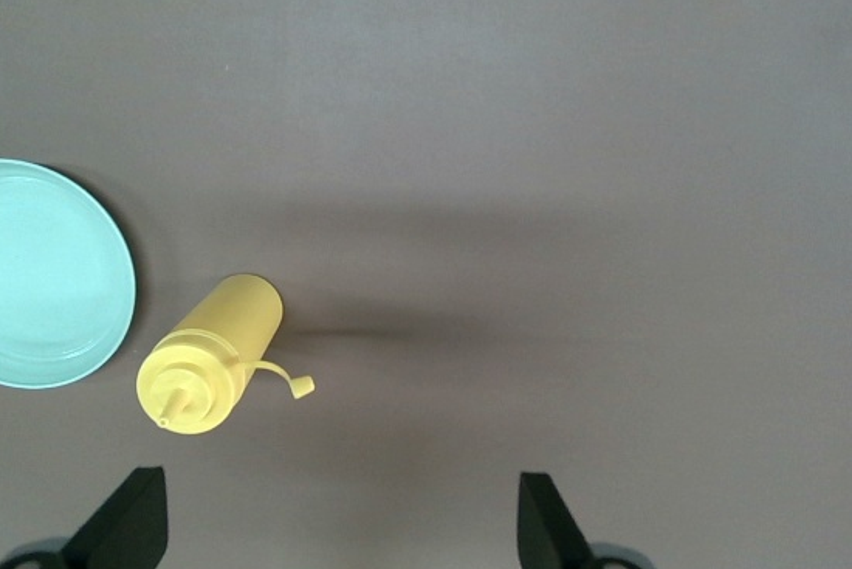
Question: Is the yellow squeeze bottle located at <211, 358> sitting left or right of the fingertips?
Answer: Left.

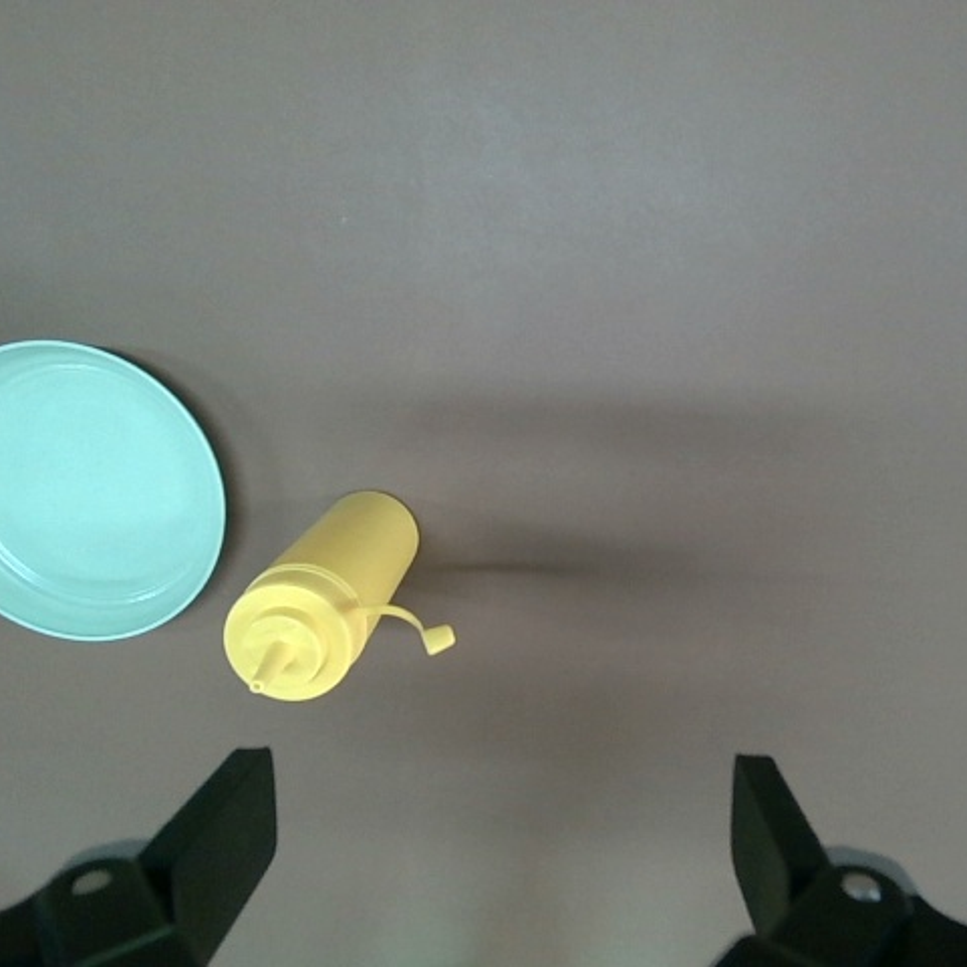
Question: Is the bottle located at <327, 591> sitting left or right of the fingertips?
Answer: Left.

